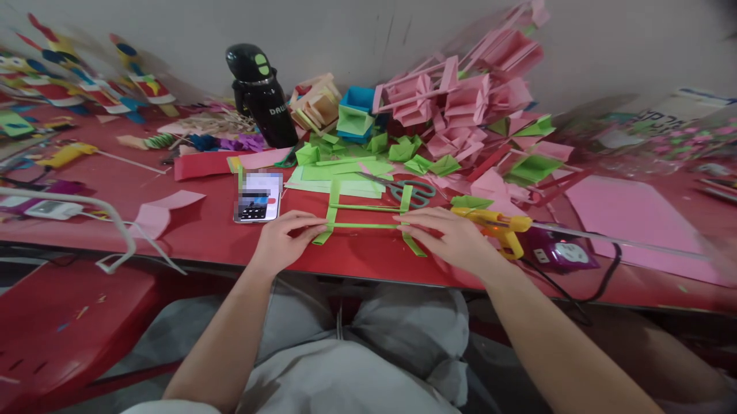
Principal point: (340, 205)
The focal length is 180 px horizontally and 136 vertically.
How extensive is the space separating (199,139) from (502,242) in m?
0.702

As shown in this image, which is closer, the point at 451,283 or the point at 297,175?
the point at 451,283

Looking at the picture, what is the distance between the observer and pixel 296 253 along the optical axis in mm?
259

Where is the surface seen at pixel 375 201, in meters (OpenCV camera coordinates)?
(0.071, -0.010, 0.370)

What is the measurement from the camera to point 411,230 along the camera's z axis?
0.861ft

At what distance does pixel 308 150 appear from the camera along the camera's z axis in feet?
1.375

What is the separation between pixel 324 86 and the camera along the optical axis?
0.422 m

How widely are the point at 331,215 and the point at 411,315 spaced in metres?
0.297

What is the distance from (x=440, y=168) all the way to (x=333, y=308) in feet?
1.629

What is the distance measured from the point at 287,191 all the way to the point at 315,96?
0.324m

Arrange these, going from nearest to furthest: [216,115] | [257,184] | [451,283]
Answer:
[451,283] → [257,184] → [216,115]

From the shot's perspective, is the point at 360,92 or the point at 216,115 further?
the point at 216,115

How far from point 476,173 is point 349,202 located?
0.939 ft

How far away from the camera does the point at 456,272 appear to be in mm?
283

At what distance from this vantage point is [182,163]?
0.414 meters

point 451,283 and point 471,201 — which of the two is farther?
point 471,201

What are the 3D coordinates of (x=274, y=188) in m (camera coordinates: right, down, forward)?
(-0.134, -0.045, 0.371)

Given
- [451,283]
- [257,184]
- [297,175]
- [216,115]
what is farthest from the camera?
[216,115]

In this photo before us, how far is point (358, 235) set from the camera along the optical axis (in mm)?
321

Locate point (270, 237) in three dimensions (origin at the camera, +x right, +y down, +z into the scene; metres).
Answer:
(-0.097, 0.058, 0.250)

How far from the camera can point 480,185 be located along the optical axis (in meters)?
0.370

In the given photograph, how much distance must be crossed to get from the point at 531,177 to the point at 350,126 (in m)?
0.407

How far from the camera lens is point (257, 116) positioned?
397 millimetres
